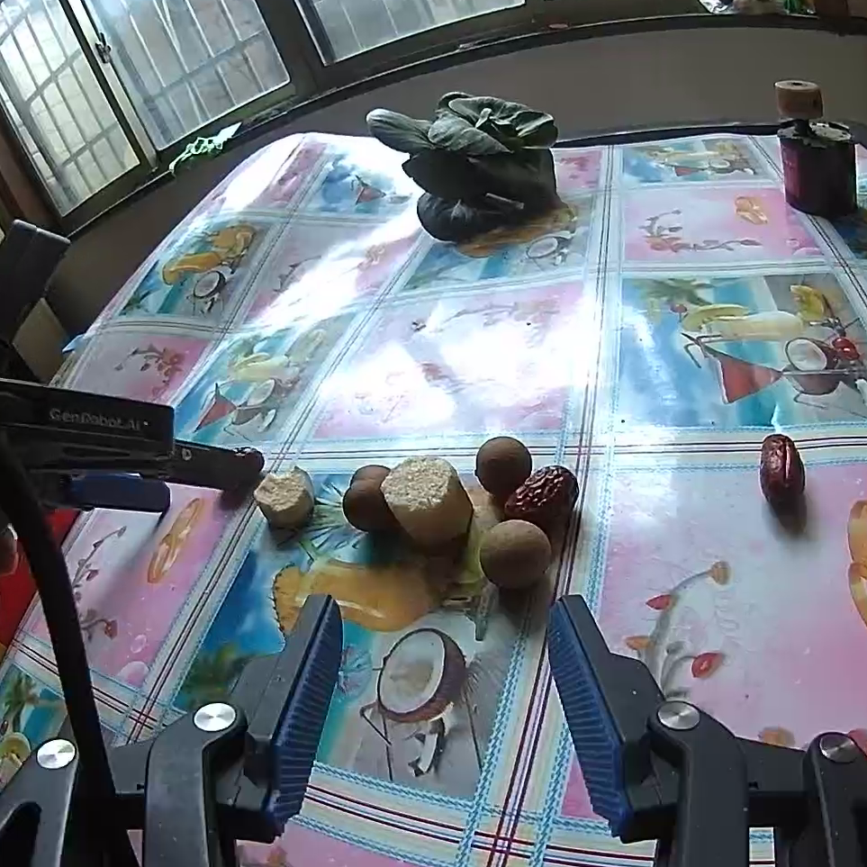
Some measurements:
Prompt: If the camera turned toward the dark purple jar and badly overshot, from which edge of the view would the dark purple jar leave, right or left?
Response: left

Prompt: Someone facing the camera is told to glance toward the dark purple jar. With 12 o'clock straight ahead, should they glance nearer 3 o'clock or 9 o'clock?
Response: 9 o'clock

